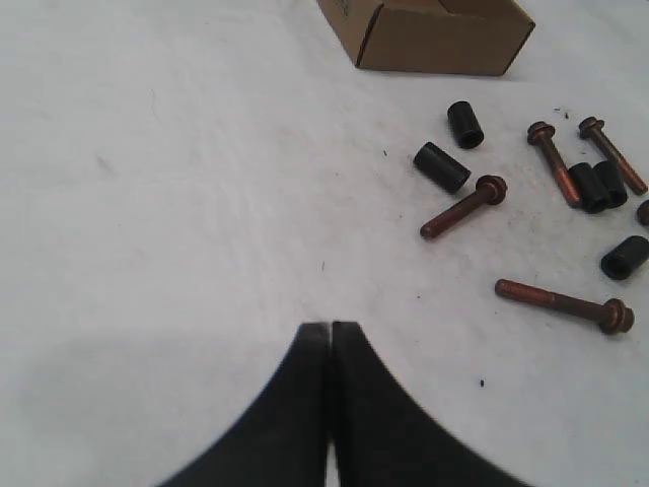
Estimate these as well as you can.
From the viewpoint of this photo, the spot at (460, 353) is 0.240 meters away.
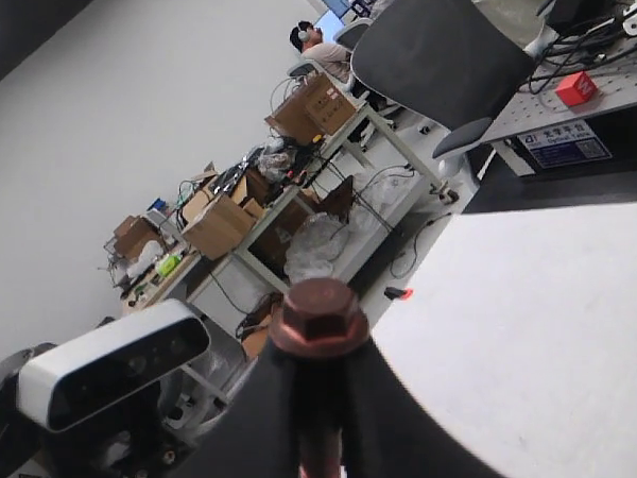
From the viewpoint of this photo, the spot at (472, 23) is 1.473 meters away.
